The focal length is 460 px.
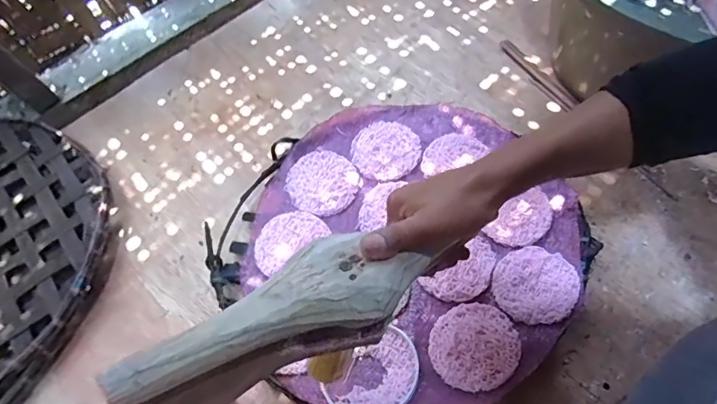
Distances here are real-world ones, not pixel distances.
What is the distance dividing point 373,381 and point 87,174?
0.407 meters

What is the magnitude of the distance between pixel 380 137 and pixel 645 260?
0.319 metres

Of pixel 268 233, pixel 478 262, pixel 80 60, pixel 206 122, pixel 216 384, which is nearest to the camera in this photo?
pixel 216 384

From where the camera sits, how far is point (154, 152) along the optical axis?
60.7 cm

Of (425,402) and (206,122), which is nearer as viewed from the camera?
(425,402)

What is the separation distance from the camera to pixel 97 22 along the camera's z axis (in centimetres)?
75.9

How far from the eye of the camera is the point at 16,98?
2.253 feet

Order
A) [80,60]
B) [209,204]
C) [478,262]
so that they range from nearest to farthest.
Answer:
[478,262], [209,204], [80,60]

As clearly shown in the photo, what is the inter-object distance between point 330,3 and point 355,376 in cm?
54.8

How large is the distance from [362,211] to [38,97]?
46.7 centimetres

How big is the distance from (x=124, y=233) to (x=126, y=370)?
0.355 meters

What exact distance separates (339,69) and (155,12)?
321 millimetres

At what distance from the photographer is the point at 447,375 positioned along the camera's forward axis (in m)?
0.393

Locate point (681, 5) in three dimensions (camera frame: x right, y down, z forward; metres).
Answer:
(0.462, -0.281, 0.628)

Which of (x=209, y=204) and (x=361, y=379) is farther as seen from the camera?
(x=209, y=204)

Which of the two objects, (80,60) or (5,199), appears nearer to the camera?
(5,199)

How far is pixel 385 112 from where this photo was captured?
1.862 feet

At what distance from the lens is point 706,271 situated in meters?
0.425

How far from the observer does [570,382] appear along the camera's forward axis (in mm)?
394

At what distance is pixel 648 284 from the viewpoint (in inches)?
16.87

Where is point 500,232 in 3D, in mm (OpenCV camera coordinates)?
(149, 32, 464)

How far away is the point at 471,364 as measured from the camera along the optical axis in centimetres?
39.3

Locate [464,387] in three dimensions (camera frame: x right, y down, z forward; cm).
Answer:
(9.3, 16.2, 38.5)
